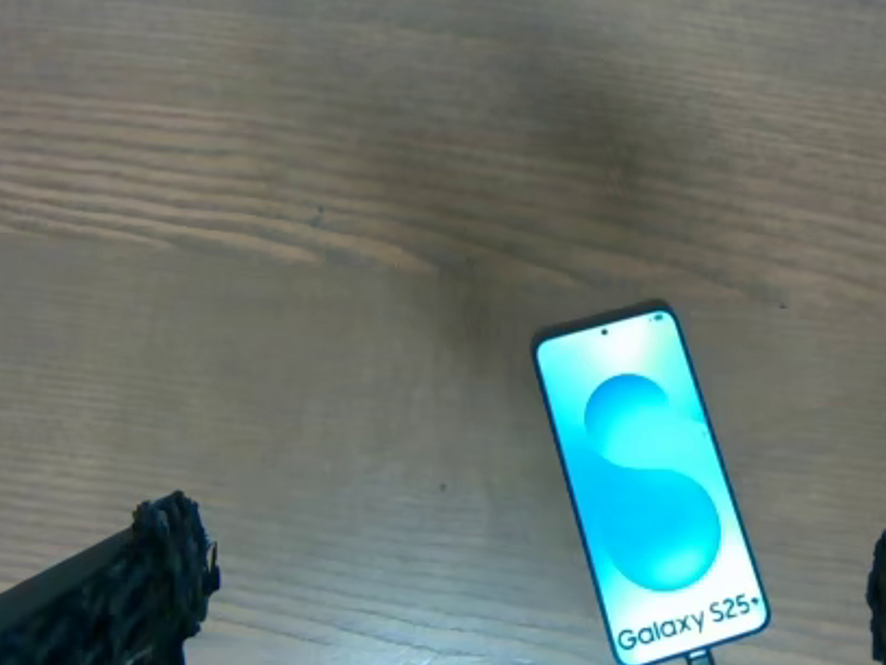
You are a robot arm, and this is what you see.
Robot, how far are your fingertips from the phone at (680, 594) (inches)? Approx. 10in
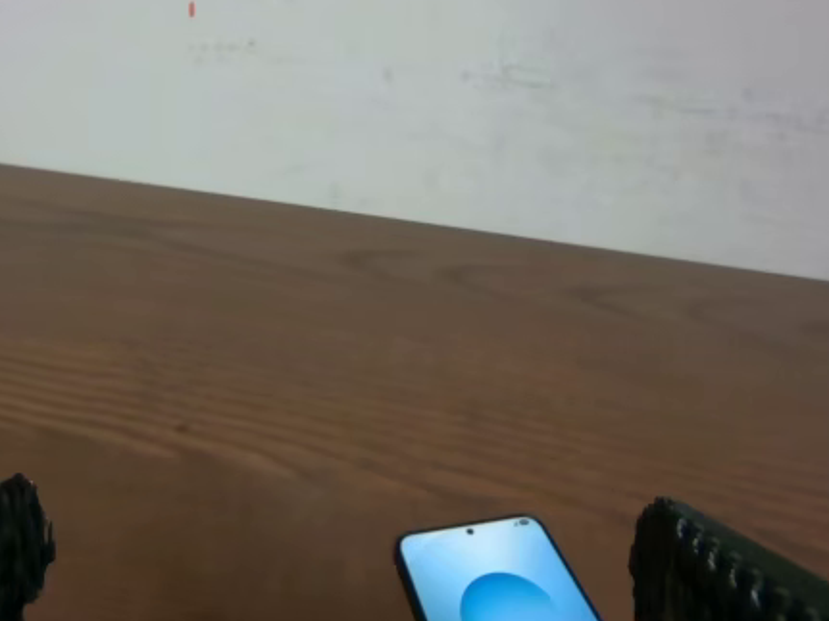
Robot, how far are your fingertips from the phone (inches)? Approx. 8in
